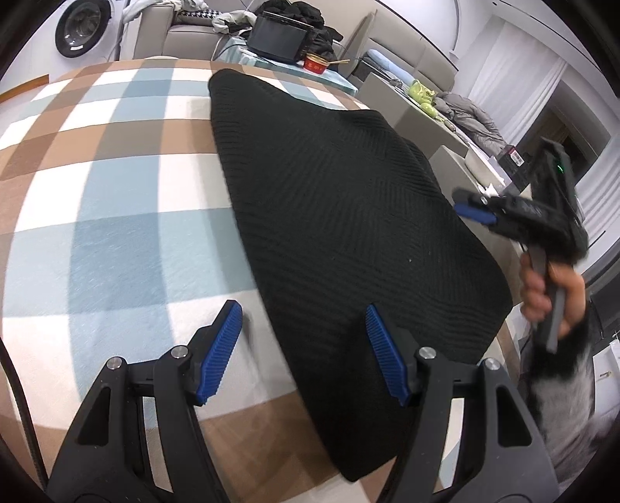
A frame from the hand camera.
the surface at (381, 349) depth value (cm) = 9
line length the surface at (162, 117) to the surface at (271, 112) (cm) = 13
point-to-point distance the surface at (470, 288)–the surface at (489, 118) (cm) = 296
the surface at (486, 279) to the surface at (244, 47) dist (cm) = 133
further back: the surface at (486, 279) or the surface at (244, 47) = surface at (244, 47)
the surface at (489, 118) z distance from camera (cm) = 182
